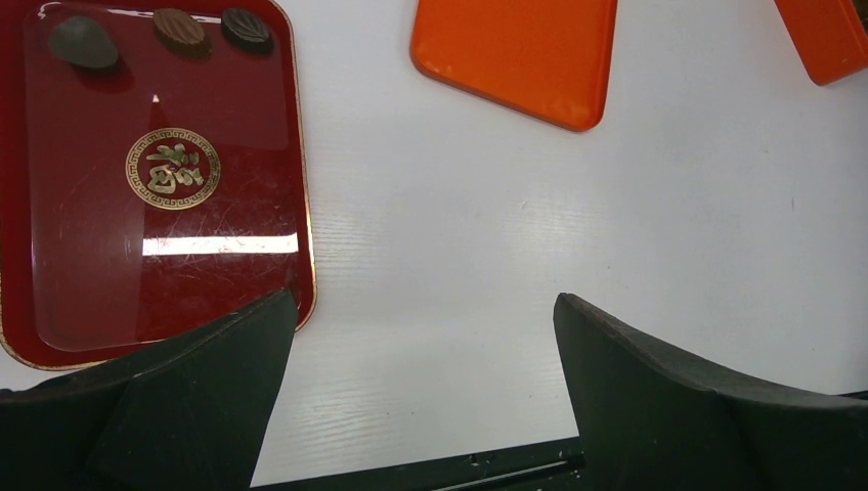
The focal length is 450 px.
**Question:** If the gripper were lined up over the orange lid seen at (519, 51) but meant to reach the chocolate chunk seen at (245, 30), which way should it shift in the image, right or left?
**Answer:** left

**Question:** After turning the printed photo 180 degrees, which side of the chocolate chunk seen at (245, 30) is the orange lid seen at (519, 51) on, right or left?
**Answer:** left

